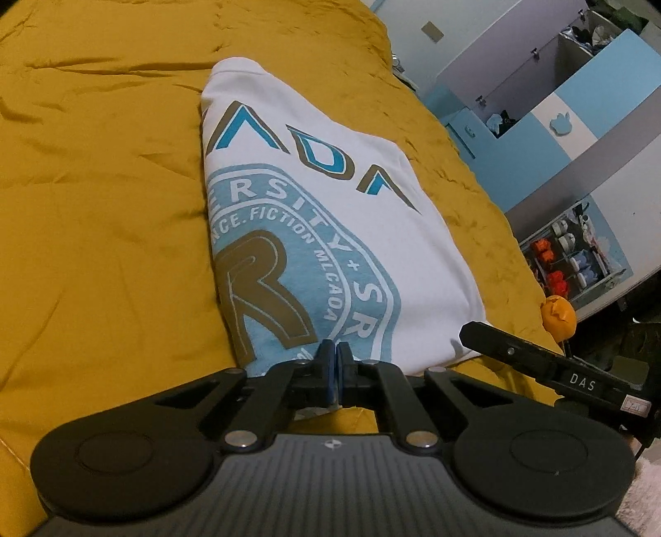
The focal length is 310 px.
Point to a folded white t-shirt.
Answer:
[372,231]

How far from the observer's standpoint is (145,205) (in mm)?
170

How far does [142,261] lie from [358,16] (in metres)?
1.619

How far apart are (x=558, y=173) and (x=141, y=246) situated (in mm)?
1651

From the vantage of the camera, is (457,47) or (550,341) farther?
(457,47)

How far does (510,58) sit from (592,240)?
1158mm

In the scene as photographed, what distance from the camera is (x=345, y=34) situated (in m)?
1.031

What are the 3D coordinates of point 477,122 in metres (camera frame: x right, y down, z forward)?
(0.863, -0.901, 1.515)

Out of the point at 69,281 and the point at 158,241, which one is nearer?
the point at 69,281

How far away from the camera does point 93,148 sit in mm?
159

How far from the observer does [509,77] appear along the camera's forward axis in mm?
1384

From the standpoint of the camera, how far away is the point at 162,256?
16.2cm

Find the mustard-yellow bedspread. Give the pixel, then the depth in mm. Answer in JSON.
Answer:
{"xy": [103, 207], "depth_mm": 149}

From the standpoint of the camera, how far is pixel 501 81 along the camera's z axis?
1.415m

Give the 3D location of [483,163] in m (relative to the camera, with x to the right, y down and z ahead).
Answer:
(0.845, -0.623, 1.491)

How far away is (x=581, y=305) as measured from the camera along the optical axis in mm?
1302

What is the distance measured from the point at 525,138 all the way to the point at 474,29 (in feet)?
3.077

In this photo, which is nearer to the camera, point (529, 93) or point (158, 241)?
point (158, 241)

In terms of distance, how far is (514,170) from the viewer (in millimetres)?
1338
